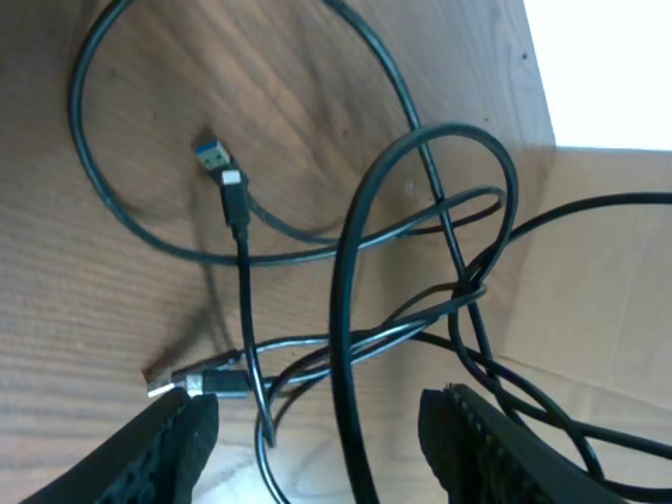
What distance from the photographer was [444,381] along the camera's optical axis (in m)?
0.608

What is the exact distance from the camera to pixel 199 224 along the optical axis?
0.223m

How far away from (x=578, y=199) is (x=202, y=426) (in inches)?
35.22

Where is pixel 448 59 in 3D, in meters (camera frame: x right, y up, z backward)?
(0.103, 0.177, -0.420)

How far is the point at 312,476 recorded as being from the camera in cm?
36.7

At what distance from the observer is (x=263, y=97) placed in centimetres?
24.2

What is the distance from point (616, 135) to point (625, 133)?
1.3 centimetres

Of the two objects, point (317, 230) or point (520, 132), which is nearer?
point (317, 230)

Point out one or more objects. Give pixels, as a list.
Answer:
- black cables (471, 286)

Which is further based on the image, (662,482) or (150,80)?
(662,482)

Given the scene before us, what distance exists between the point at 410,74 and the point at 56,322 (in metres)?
0.308

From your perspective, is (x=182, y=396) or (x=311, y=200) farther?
(x=311, y=200)

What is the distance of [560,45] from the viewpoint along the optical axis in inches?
24.62

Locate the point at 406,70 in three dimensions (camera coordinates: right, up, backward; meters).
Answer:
(0.055, 0.143, -0.361)

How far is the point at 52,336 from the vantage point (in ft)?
0.571

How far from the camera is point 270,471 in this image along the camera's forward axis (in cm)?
31.5

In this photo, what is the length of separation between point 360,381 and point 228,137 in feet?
0.844

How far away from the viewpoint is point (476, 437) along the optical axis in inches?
2.94
